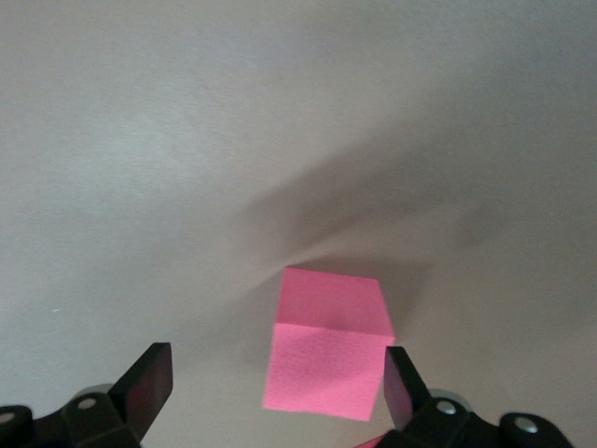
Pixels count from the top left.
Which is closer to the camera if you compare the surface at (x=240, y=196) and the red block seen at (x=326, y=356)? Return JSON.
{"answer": "red block seen at (x=326, y=356)"}
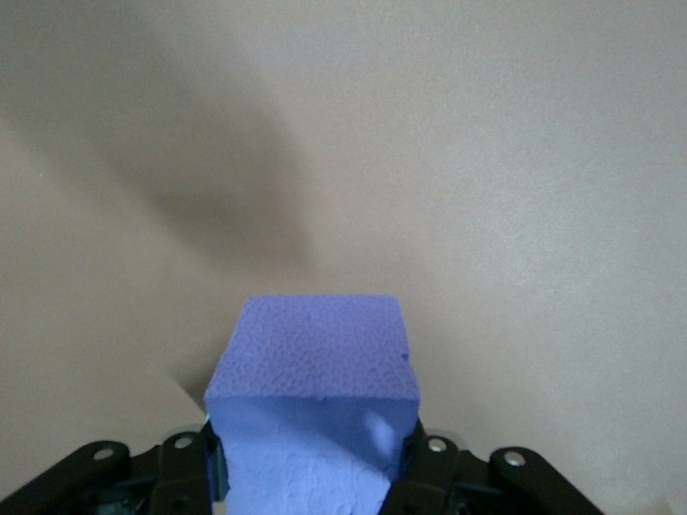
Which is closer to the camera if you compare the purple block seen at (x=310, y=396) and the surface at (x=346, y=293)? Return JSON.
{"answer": "purple block seen at (x=310, y=396)"}
